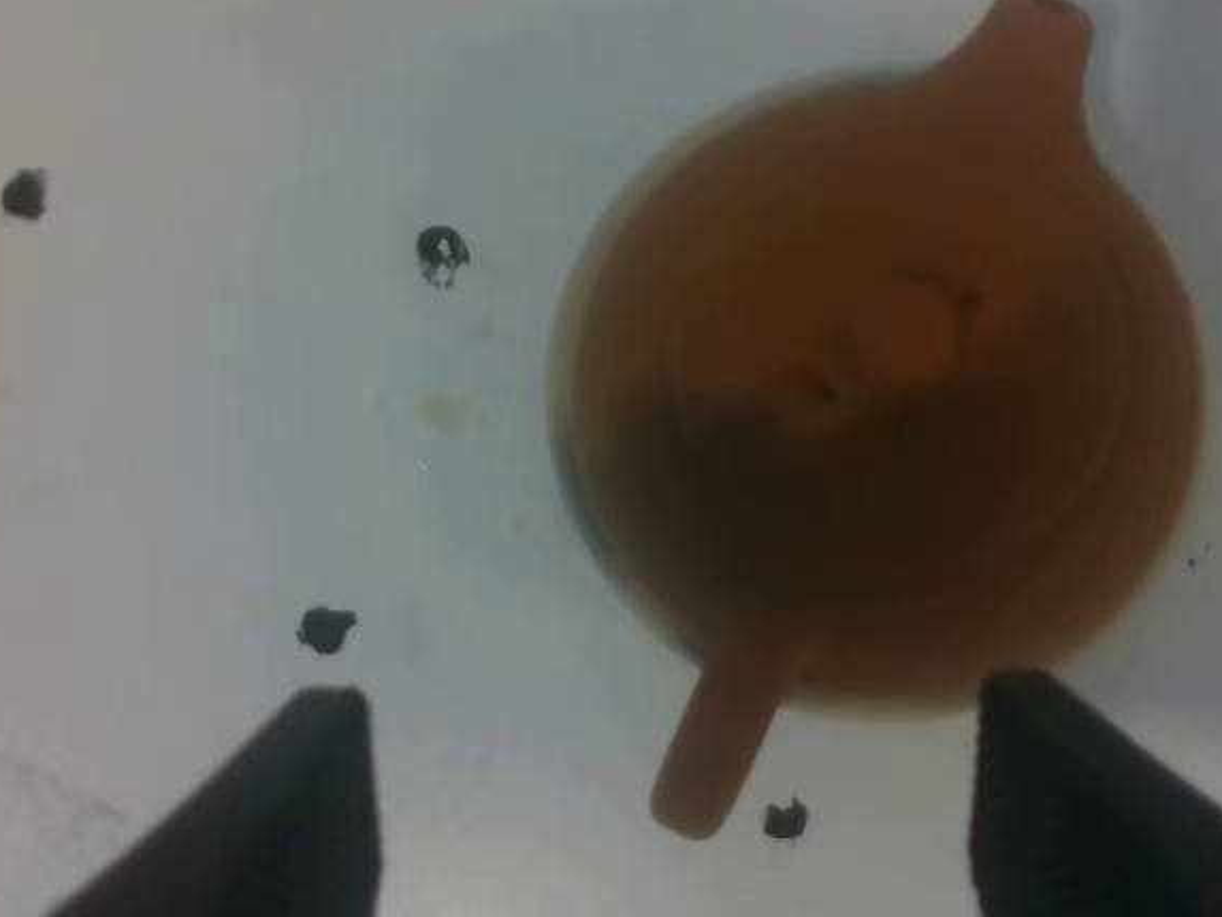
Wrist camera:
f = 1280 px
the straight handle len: 1.0 inches
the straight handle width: 0.4 inches
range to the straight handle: 6.6 inches
